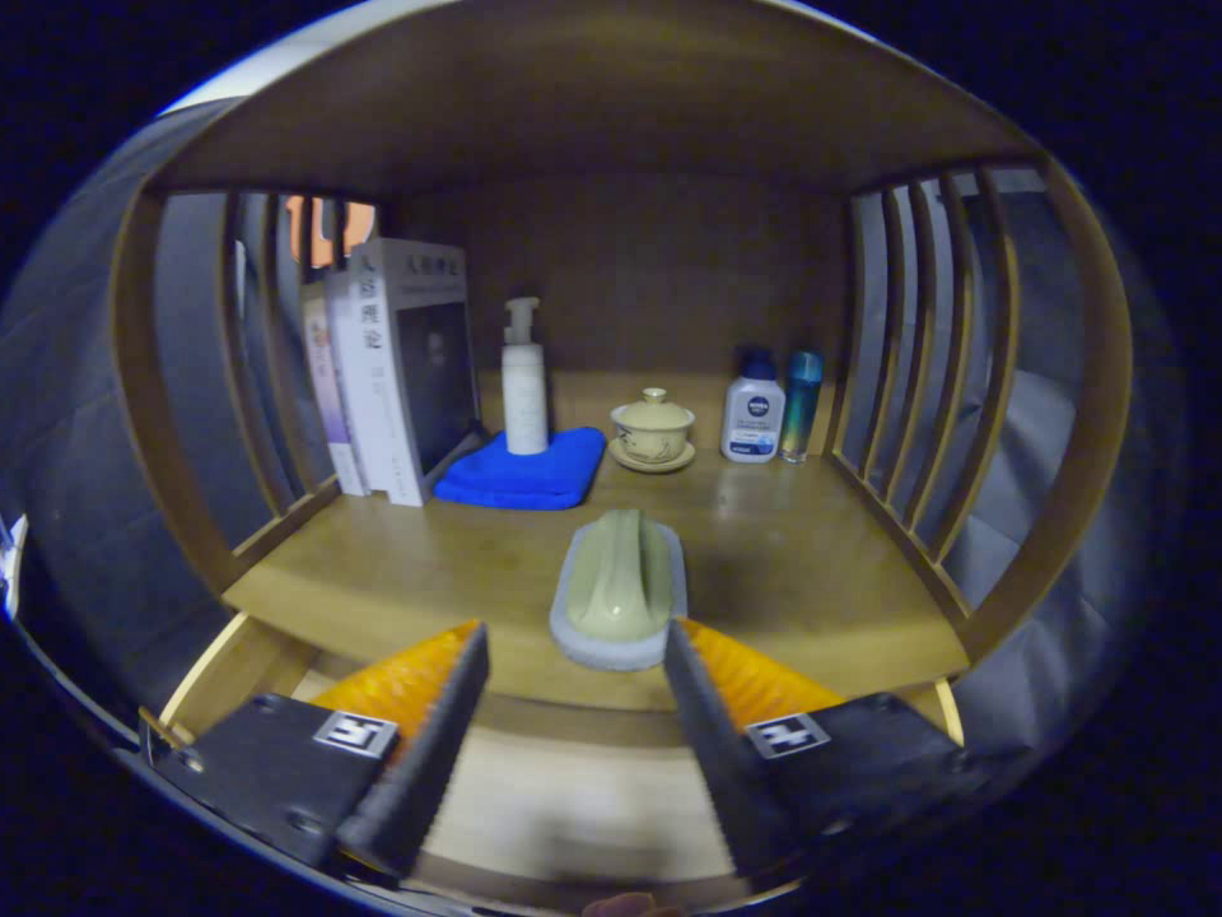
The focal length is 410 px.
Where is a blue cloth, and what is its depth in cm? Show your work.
Position in the image: (499, 479)
Endpoints: (441, 479), (596, 466)
Apparent span = sqrt((596 - 441)^2 + (479 - 466)^2) = 156 px
Actual span: about 14.5 cm
Depth = focal length * actual span / apparent span = 410 * 14.5 / 156 = 38.1 cm
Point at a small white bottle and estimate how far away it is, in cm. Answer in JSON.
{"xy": [754, 412], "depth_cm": 39.1}
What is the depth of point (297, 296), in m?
0.269
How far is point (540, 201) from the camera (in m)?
0.340
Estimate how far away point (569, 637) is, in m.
0.189
